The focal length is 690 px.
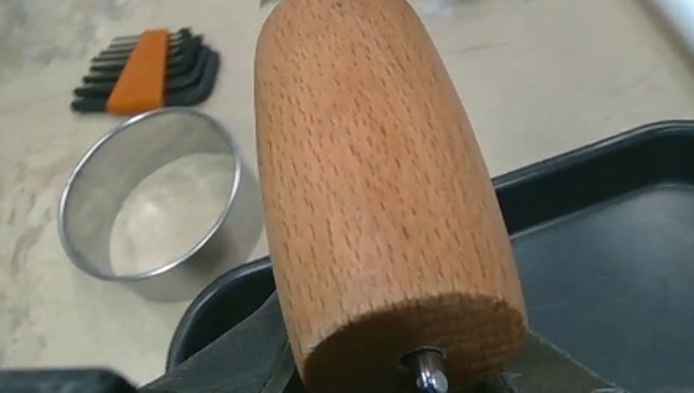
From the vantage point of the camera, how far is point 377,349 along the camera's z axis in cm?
7.3

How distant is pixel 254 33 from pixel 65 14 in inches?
5.24

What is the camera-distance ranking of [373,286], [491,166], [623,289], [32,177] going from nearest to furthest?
1. [373,286]
2. [623,289]
3. [491,166]
4. [32,177]

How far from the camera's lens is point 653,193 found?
26.6 cm

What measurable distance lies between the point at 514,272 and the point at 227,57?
31.2 centimetres

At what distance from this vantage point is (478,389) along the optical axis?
0.269 ft

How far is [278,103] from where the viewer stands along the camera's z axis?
0.089 m

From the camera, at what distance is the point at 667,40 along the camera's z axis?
297mm

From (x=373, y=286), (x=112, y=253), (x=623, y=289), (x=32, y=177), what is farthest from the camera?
(x=32, y=177)

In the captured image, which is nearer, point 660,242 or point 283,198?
point 283,198

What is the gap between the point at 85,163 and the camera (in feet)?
1.028

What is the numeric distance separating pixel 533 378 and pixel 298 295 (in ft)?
0.093

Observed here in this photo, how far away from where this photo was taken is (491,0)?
0.336 m

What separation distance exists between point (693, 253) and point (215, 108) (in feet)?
0.761

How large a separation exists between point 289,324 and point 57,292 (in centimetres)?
27.9

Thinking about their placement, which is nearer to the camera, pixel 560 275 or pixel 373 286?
pixel 373 286

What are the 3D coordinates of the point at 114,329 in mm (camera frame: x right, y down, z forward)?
(-100, 57, 308)

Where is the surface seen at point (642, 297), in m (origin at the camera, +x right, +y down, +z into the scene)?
(0.111, 0.038, 0.250)

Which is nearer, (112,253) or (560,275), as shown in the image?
(560,275)

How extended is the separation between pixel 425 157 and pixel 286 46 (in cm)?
2.8

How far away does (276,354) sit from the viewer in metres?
0.084

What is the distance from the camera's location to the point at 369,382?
79 mm

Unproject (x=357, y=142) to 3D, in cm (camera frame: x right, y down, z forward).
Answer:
(0.1, -0.6, 7.9)
